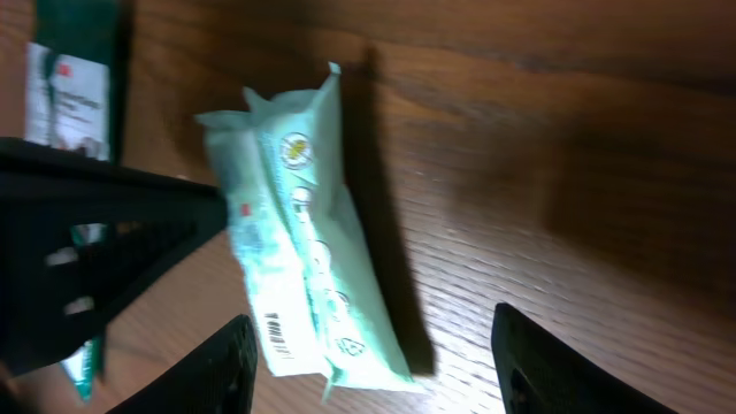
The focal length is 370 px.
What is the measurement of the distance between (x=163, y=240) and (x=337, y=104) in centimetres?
9.5

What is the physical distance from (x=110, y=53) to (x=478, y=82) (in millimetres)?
231

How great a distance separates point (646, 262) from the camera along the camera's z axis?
0.107m

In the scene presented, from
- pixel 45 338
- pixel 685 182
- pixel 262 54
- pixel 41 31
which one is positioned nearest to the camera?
pixel 685 182

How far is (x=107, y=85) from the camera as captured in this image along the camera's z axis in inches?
9.39

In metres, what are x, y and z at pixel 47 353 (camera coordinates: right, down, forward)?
(-0.108, 0.051, 0.126)

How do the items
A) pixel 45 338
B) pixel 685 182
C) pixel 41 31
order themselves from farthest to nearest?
pixel 41 31, pixel 45 338, pixel 685 182

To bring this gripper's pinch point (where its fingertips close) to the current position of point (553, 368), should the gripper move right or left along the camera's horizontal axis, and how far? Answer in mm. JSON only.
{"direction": "right", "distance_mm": 33}

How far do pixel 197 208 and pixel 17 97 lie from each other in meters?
0.331

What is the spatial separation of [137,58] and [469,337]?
0.253 metres

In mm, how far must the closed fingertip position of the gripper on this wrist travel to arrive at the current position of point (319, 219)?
49

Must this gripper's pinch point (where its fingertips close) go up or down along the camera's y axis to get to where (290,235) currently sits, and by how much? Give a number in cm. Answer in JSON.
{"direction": "up", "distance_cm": 2.3}

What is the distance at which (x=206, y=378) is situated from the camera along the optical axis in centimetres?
6.9

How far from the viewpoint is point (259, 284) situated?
0.531ft

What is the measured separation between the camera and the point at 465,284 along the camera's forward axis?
5.37 inches

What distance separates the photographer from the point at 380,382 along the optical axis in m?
0.143

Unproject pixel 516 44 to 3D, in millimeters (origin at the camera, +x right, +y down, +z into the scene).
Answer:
(49, -52, 120)

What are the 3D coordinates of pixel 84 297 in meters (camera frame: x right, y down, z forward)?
(-0.101, 0.033, 0.133)

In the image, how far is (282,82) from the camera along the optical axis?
0.174 metres

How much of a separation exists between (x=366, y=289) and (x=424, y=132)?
62 mm

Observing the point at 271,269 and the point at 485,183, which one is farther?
the point at 271,269

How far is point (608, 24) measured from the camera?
10.7 centimetres

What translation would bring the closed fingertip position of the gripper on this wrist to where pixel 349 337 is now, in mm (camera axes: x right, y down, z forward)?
(-6, 14, 41)

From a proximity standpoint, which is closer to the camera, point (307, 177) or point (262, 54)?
point (307, 177)

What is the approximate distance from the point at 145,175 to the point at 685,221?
18.7 centimetres

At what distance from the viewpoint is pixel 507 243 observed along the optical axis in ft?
0.417

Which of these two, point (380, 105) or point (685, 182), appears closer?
point (685, 182)
